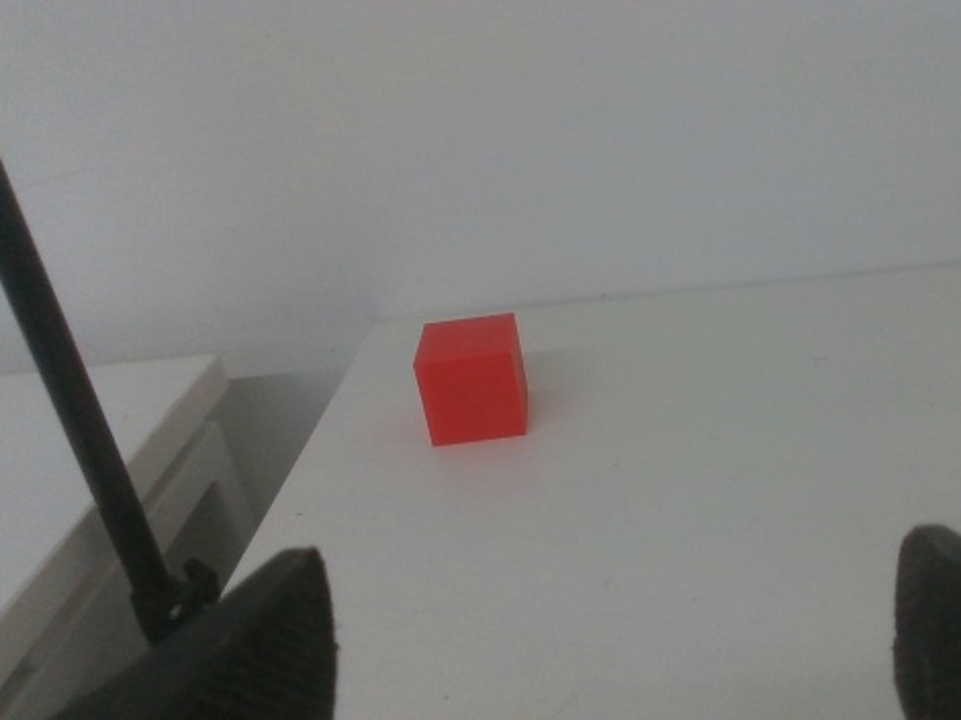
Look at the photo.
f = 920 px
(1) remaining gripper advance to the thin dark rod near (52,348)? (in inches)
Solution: ~12.4 inches
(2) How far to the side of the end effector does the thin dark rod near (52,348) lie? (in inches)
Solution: 10.2 inches to the left
